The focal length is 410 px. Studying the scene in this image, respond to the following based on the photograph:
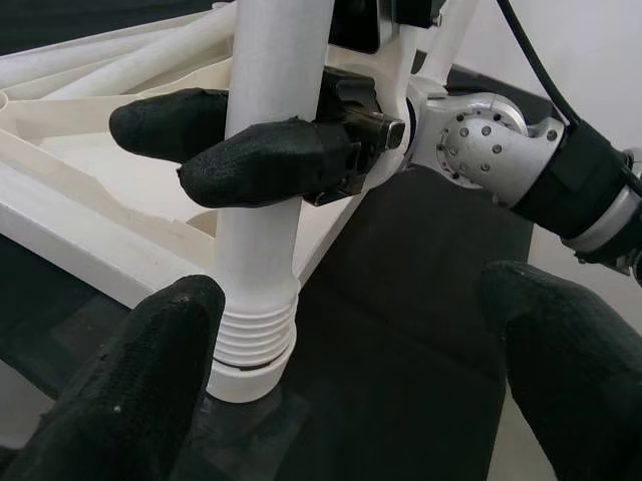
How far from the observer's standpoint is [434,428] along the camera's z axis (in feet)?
0.818

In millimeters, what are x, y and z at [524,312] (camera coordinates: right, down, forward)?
(40, 14, 80)

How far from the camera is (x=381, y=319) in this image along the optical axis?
1.007 feet

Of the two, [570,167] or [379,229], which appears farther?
[379,229]

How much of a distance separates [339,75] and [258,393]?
17.8 centimetres

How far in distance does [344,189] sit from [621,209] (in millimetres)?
164

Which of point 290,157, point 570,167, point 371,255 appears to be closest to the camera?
point 290,157

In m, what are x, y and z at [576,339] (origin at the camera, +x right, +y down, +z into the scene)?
(0.043, 0.017, 0.068)

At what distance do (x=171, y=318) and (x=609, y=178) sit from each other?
0.238 m

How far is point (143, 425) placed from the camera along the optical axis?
6.1cm

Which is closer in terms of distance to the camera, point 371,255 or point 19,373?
point 19,373

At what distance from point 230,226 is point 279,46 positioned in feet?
0.267

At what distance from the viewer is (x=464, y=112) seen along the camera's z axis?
0.231m

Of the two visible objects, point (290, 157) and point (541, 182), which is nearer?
point (290, 157)

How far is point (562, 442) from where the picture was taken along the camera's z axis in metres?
0.069

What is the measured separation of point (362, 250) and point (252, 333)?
17.2 centimetres

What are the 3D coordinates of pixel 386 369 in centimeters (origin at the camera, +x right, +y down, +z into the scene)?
(4.3, 8.7, 27.5)

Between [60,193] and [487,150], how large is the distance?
255mm

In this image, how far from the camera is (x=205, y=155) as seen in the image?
0.113 meters

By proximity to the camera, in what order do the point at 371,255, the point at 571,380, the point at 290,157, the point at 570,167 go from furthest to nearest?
the point at 371,255 > the point at 570,167 > the point at 290,157 > the point at 571,380

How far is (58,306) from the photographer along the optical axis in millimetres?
256

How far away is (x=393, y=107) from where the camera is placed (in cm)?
19.7

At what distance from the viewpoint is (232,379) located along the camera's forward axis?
222 millimetres
